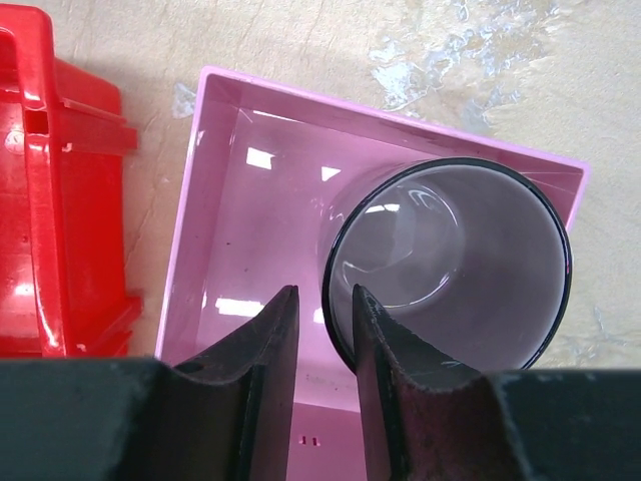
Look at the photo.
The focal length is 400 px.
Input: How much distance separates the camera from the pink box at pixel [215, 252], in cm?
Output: 21 centimeters, roughly.
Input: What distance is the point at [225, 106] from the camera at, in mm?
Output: Its depth is about 174 millimeters.
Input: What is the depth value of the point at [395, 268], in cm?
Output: Maybe 21 centimeters.
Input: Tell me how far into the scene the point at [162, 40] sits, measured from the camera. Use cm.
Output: Roughly 20 centimeters.
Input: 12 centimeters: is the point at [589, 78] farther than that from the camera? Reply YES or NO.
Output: YES
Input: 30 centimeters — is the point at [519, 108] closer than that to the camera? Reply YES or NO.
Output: YES
